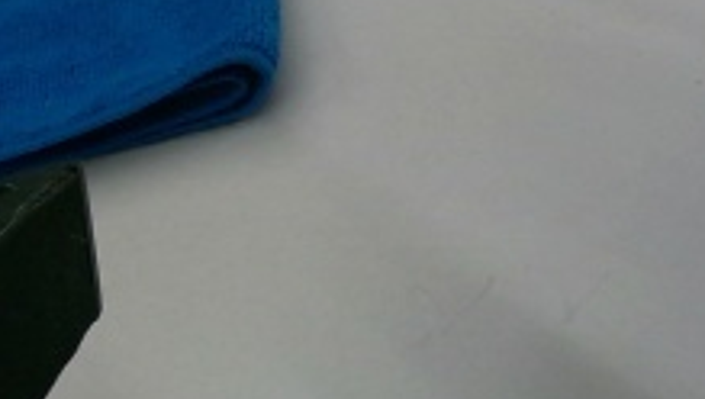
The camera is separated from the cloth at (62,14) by 232 mm.
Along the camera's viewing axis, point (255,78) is 203 mm out.
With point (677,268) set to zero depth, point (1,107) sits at 57 mm.
